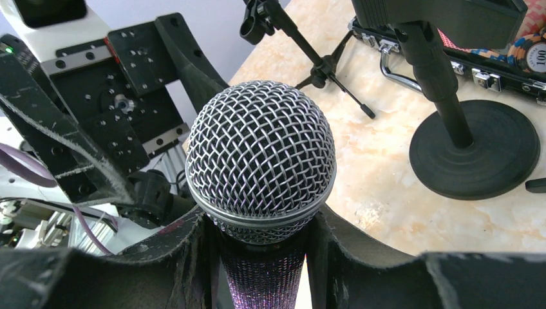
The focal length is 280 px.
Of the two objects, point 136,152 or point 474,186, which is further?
point 474,186

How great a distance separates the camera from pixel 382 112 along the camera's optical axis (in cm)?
37.9

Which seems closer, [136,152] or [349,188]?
[136,152]

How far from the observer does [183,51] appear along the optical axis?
0.219 meters

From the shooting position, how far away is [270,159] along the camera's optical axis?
0.260 ft

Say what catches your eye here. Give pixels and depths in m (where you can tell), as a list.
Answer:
- black stand [476,148]: 0.270 m
- silver grille [261,154]: 0.079 m
- ring mount [322,60]

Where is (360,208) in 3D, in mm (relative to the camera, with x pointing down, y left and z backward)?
(63, -107, -340)

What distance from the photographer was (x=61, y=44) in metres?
0.198

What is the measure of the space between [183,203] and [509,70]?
19.82 inches

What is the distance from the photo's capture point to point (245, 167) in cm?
7.9

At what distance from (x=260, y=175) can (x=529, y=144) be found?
28.9 centimetres

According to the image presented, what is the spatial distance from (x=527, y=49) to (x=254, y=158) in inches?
12.58

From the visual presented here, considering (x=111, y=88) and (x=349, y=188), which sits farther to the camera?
(x=349, y=188)

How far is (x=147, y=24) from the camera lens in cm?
22.4

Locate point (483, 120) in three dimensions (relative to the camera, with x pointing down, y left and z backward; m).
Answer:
(-0.037, -0.213, -0.278)

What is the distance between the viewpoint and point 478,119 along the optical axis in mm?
281

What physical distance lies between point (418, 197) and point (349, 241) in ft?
0.844

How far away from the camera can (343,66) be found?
47.1 centimetres
